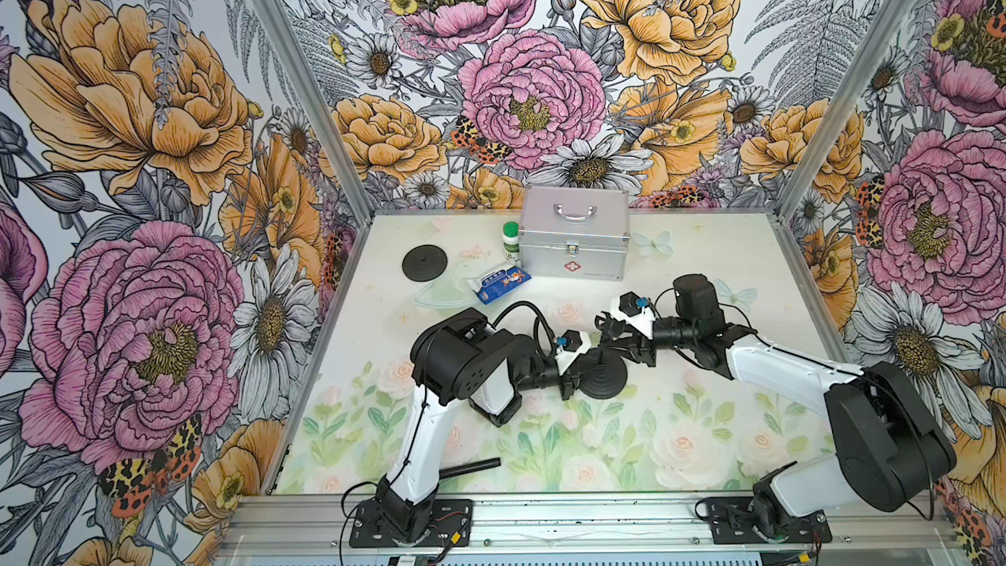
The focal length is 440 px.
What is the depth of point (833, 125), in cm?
103.7
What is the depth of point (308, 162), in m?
1.001
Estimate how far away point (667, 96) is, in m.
1.007
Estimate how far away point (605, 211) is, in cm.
102.0
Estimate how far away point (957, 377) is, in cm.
74.4
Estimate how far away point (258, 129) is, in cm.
83.4
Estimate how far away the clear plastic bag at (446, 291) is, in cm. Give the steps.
Real size ~ 14.5 cm
Edges: (417, 291), (474, 291)
Size in pixels = 474 - 417 = 57 px
Distance = focal length * real size / size in pixels = 440 * 14.5 / 57 = 111.9 cm
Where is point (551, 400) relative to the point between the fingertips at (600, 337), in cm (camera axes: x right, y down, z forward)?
-9.4, 14.0, 6.5
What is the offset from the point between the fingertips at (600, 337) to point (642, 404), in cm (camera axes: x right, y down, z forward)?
9.1, 14.7, 5.7
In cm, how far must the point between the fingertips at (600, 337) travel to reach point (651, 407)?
19.2
